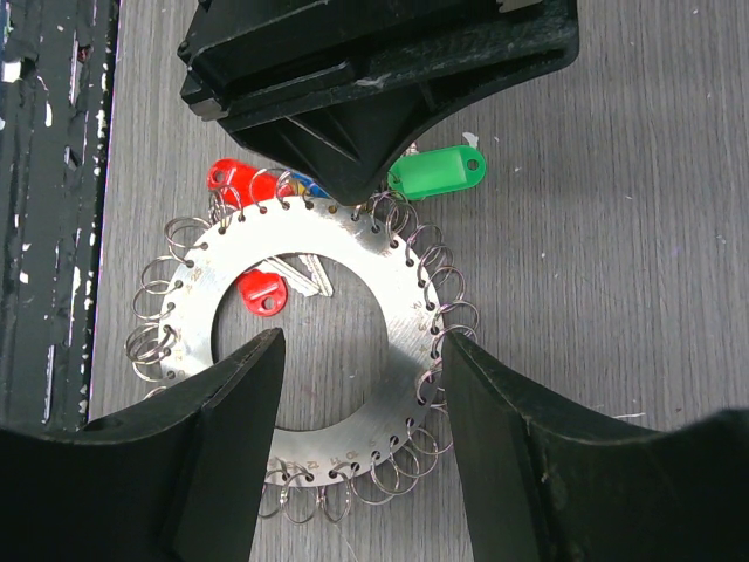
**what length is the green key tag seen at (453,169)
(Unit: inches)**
1.9 in

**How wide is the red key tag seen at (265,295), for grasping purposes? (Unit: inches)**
0.9 in

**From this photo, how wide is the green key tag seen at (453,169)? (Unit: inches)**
0.9 in

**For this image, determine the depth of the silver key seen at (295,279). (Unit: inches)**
9.0 in

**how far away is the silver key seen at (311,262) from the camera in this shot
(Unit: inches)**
9.1 in

